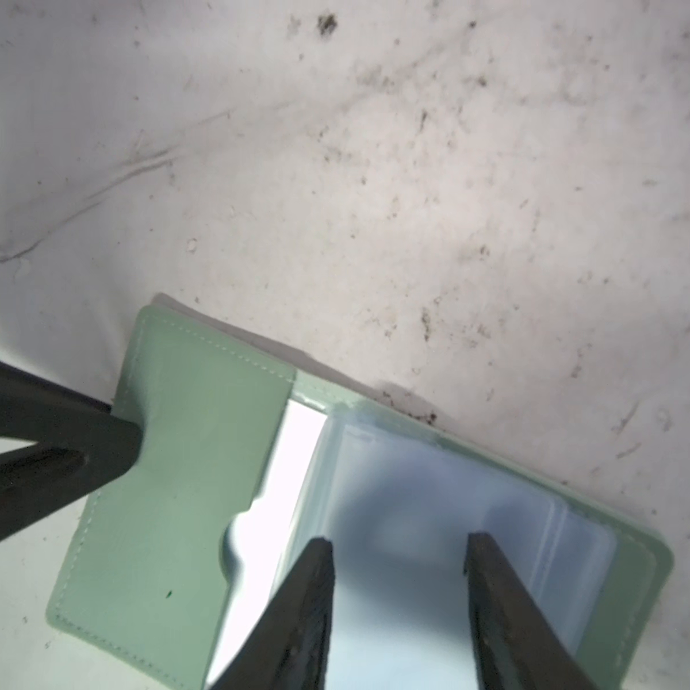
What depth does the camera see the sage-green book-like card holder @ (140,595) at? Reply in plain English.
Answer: Looking through the camera, the sage-green book-like card holder is about 5.2 in away.
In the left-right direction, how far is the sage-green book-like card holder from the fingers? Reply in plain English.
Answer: The left/right gap between the gripper fingers and the sage-green book-like card holder measures 3.4 in left.
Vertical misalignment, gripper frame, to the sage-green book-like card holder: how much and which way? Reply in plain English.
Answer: The vertical component of the sage-green book-like card holder's offset from the gripper axis, in the wrist image, is 1.7 in down.
